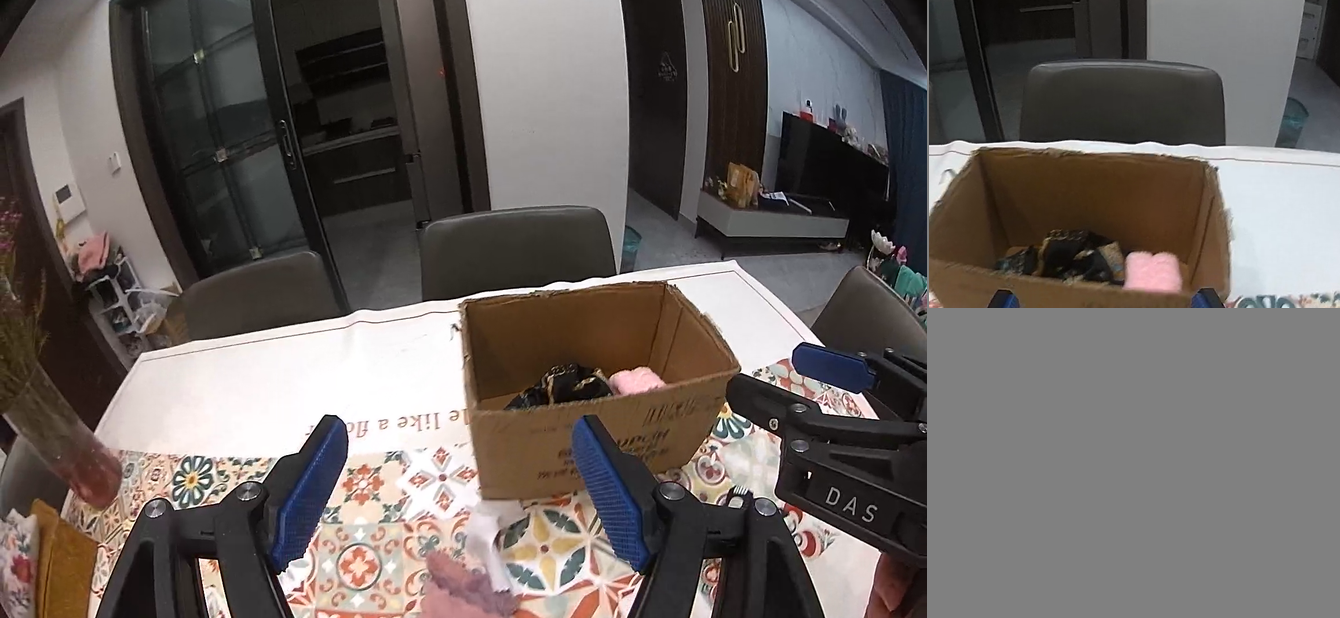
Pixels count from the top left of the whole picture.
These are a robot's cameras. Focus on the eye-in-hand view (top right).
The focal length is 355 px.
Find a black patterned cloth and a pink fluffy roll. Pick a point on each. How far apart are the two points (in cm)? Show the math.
Black patterned cloth: at (1064, 259), depth ≈ 34.2 cm
Pink fluffy roll: at (1153, 270), depth ≈ 33.2 cm
Difference in the image plane ≈ 8.6 cm
Depth difference = 34.2 − 33.2 = 1.0 cm
Distance = √(difference in the image plane² + depth difference²) = √(8.6² + 1.0²) = 8.7 cm
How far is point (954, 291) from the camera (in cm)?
25.2
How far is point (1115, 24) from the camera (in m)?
1.36
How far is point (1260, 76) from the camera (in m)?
1.25
